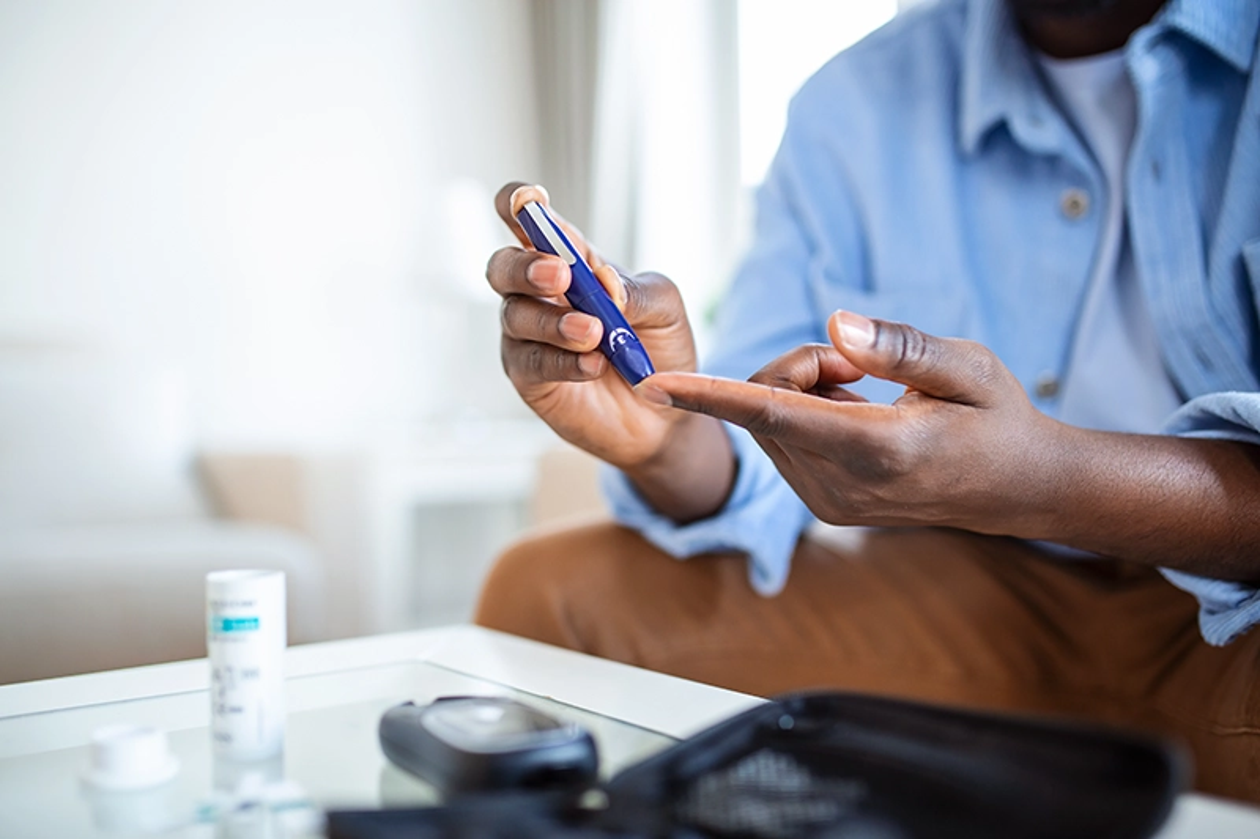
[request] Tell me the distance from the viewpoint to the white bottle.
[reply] 20.2 inches.
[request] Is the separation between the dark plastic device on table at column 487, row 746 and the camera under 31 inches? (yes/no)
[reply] Yes.
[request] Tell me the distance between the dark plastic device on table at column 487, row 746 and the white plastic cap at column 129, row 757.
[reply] 4.9 inches.
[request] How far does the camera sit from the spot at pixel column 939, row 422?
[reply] 21.4 inches.
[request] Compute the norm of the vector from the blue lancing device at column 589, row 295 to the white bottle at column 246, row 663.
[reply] 7.7 inches.
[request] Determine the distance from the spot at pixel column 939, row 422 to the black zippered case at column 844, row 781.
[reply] 6.7 inches.
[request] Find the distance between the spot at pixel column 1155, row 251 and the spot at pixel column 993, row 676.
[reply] 9.7 inches.
